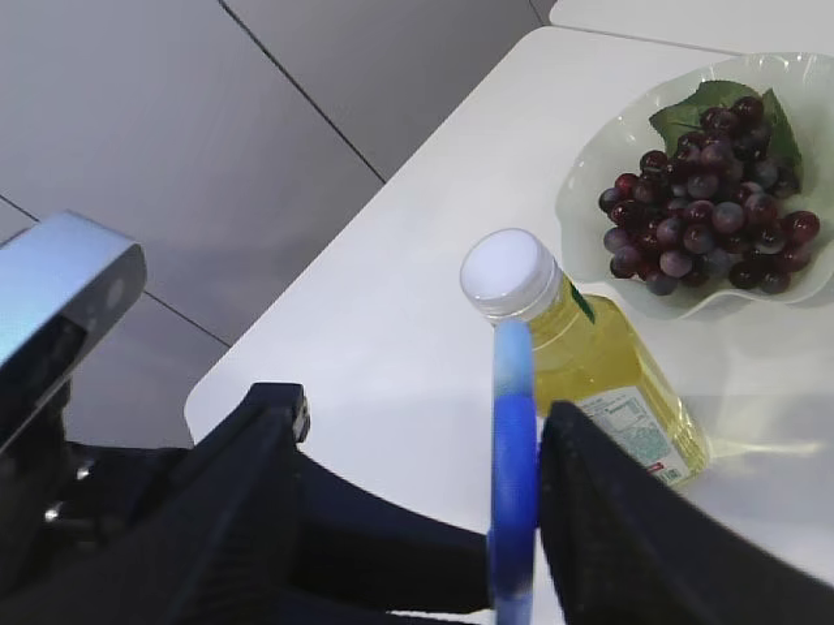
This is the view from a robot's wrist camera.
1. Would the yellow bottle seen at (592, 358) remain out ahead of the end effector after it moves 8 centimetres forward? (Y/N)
Y
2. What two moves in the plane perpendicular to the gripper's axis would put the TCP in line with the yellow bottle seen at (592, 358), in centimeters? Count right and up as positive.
[8.6, -8.0]
